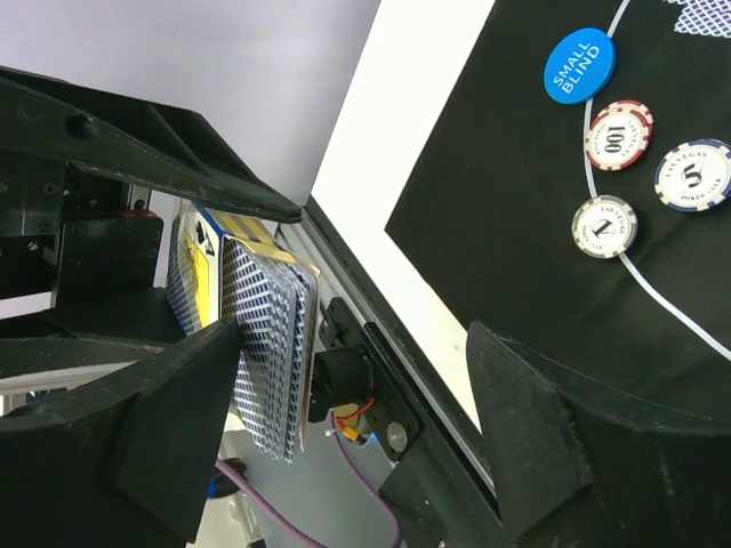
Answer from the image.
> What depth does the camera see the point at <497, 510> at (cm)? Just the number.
11.1
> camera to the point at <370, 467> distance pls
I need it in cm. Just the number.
52.4
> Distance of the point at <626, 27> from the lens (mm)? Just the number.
291
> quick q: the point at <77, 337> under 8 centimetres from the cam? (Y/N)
N
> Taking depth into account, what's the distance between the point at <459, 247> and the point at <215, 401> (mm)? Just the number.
326
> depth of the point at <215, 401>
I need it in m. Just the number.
0.116
